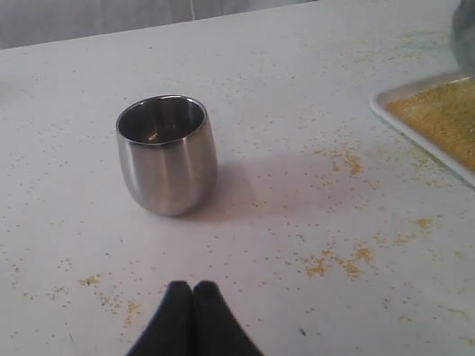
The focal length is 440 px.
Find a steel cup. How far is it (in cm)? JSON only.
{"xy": [167, 155], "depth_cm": 30.5}
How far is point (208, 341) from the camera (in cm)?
8.6
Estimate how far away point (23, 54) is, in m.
0.653
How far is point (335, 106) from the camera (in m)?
0.448
